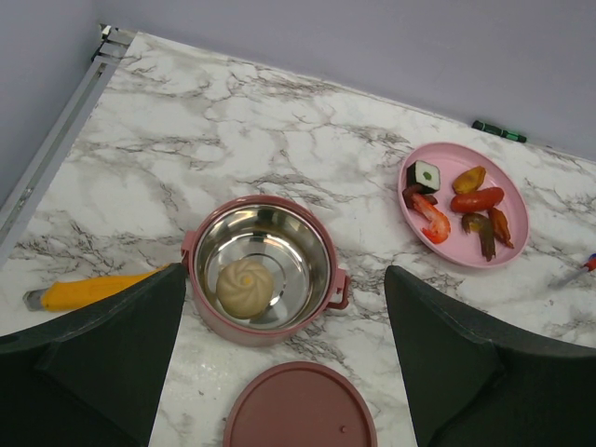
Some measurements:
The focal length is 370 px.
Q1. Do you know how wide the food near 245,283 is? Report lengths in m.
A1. I'd say 0.055 meters.

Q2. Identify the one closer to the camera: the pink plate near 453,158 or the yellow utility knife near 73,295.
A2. The yellow utility knife sits closer.

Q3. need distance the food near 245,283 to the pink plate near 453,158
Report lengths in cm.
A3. About 38.4 centimeters.

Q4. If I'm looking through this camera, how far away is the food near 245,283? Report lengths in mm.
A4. The depth is 363 millimeters.

